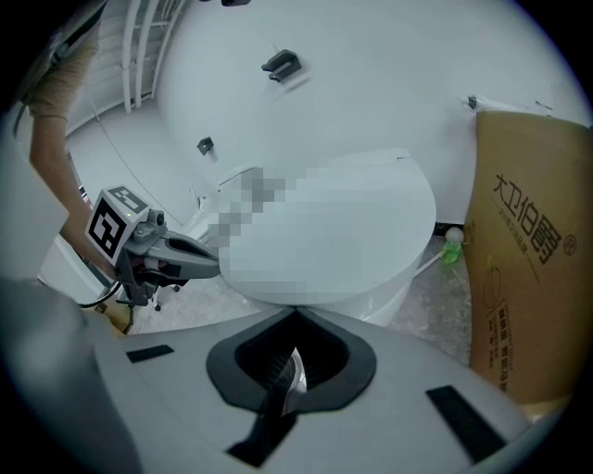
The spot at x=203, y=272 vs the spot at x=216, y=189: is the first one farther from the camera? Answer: nope
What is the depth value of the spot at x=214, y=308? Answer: Roughly 81.9cm from the viewpoint.
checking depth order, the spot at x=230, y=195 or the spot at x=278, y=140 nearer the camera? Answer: The closer one is the spot at x=278, y=140.
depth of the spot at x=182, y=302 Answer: It's about 96.4cm away.
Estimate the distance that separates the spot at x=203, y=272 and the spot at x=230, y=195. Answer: I'd say 92.2cm.
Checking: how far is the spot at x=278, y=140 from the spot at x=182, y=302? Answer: 149.6cm
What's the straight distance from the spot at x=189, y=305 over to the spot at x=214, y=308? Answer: It comes to 33.3cm.
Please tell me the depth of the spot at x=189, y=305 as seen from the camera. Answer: Depth: 91.4cm.
